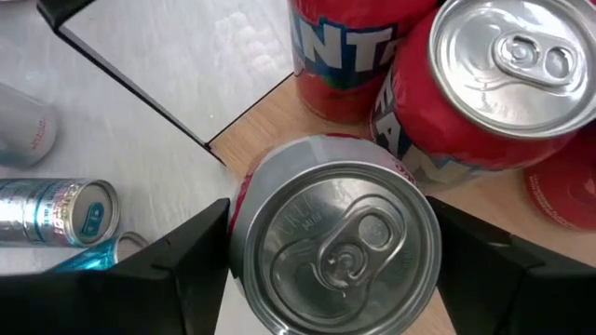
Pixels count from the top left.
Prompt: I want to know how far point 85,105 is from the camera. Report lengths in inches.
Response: 11.1 inches

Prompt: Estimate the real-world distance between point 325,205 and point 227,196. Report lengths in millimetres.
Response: 189 millimetres

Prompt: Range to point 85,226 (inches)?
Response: 8.6 inches

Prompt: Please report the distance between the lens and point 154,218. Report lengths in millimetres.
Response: 256 millimetres

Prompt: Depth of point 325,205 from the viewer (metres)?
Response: 0.080 metres

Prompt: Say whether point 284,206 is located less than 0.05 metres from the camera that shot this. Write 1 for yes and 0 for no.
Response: 0

